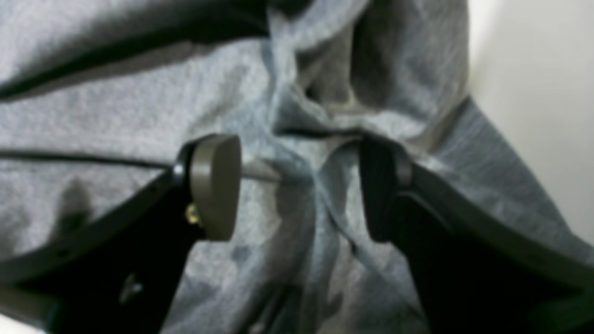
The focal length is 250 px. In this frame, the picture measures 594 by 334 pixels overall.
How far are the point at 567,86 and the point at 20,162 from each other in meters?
0.306

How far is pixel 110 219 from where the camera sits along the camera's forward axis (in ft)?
0.206

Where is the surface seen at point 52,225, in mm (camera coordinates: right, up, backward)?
(-122, -29, -125)

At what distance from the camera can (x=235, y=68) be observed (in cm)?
12.8

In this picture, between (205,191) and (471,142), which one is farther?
(471,142)

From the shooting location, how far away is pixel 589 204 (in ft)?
0.516

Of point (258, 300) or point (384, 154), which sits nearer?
point (384, 154)

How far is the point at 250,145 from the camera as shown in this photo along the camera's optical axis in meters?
0.129

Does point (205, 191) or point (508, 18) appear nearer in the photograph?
point (205, 191)

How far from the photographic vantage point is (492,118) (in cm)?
14.8

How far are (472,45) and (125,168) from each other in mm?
200

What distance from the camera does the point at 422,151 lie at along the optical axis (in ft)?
0.427

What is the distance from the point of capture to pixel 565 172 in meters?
0.154

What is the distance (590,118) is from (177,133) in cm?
23.9

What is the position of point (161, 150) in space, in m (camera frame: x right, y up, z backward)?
(-0.068, 0.009, -0.127)

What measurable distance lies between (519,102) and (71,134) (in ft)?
0.809

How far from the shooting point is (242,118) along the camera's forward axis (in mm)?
129

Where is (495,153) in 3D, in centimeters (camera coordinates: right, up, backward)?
(10.0, 0.7, -12.8)

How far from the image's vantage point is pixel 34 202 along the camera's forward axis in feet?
0.416

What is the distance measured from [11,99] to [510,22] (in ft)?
0.893

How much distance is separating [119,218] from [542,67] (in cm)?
21.6
